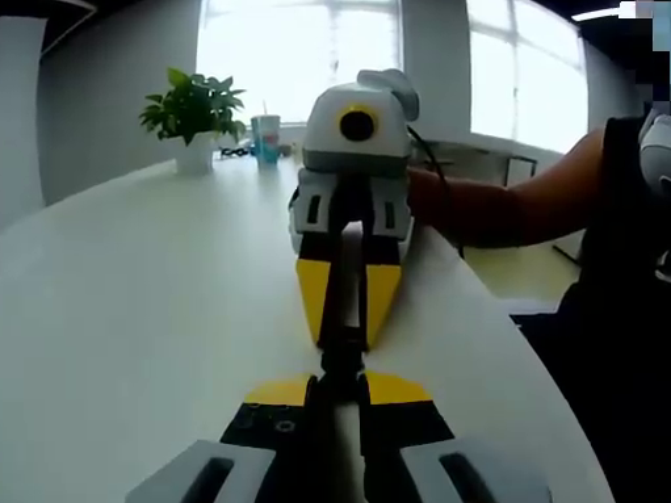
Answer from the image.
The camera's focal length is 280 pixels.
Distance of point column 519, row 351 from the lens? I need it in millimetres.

About 140 mm.

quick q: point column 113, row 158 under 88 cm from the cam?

No.

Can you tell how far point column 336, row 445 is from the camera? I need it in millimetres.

About 96 mm.

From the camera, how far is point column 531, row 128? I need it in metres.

About 2.121 m.

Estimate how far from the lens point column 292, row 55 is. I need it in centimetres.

About 187.0 cm.

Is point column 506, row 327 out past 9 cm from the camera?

Yes.

